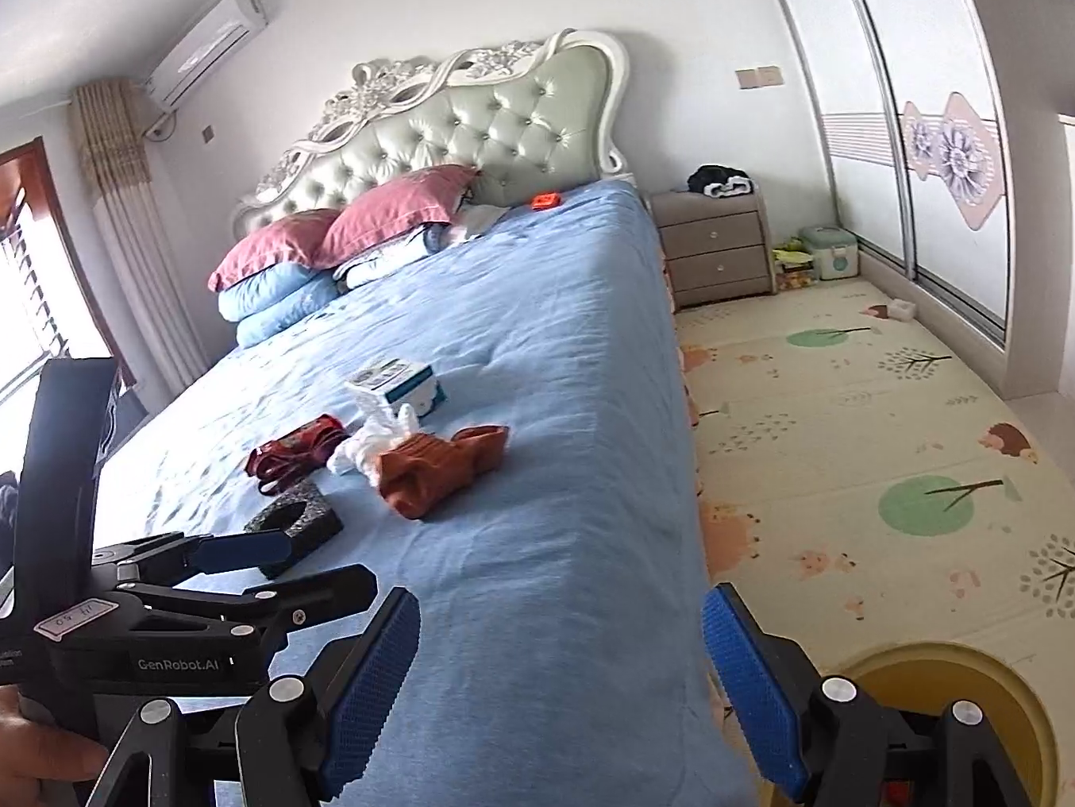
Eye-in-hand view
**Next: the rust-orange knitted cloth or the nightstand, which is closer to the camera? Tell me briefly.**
I'd say the rust-orange knitted cloth.

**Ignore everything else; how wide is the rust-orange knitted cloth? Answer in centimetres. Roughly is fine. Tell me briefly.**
About 4 centimeters, judging by the image.

